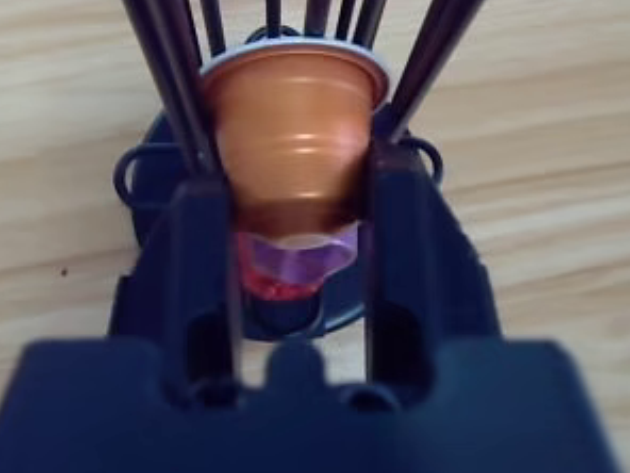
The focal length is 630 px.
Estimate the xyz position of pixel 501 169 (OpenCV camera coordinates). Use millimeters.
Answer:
(75, -27, 255)

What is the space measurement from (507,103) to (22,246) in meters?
0.199

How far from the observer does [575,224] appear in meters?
0.254

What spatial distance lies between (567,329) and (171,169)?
0.521 feet

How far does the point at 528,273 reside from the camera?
0.813 feet

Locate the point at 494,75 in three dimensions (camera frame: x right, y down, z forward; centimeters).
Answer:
(7.5, -6.7, 26.3)

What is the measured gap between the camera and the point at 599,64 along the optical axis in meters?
0.269

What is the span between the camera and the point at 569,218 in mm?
254

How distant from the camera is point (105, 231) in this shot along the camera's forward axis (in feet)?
0.766

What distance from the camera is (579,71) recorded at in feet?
0.879

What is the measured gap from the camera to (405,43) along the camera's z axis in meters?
0.262

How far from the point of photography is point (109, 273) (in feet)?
0.757

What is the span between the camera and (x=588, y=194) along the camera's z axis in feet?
0.843

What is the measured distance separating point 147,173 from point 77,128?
0.042 meters

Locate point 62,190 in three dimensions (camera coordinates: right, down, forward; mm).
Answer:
(-95, -17, 235)
